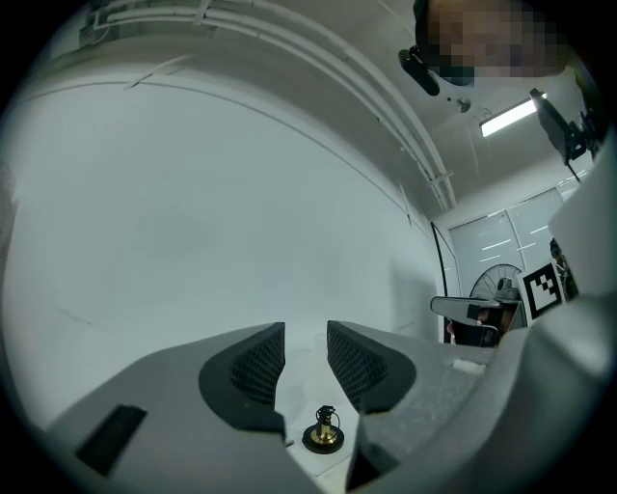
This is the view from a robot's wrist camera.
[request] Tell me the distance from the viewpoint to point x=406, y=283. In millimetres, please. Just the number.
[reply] 983
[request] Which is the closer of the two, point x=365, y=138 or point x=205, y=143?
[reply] point x=205, y=143
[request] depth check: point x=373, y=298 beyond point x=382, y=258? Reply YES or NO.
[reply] NO
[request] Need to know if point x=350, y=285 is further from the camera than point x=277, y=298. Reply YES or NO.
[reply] YES
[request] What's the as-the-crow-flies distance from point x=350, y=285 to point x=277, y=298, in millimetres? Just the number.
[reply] 351
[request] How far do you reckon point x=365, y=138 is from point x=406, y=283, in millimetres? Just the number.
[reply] 1895
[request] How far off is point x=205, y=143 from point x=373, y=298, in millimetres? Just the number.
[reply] 1061
